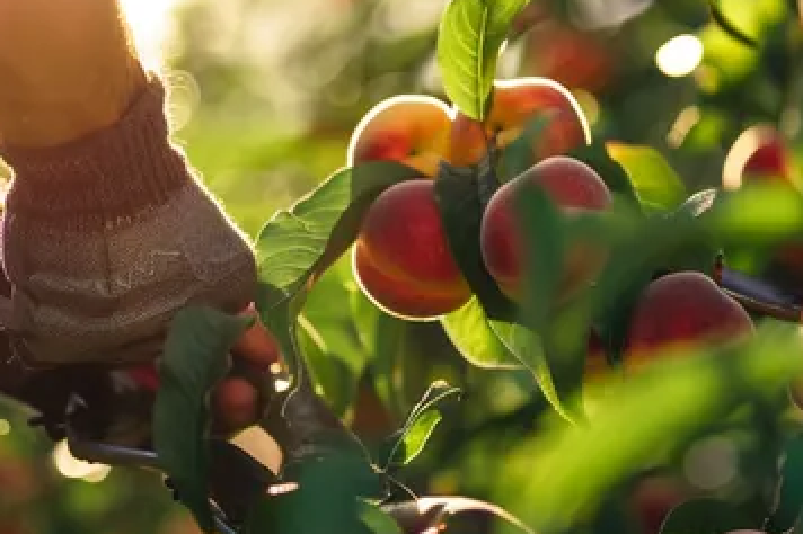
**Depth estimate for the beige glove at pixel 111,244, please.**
133 cm

